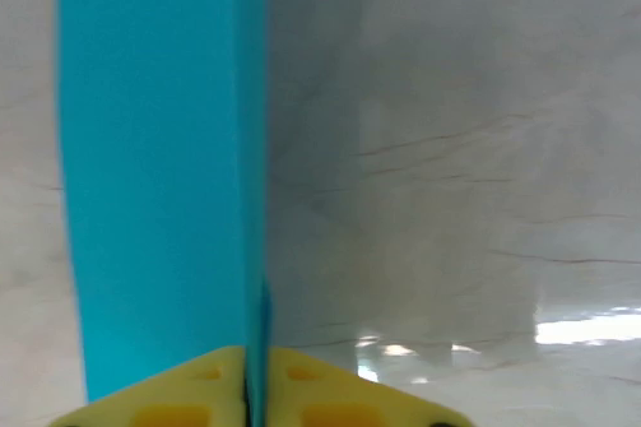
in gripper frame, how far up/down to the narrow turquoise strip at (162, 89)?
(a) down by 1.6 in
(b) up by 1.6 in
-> (b)
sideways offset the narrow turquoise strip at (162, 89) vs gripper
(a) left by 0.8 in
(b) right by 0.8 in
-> (a)
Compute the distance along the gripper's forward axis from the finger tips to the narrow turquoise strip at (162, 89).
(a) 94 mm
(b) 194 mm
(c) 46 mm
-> (c)
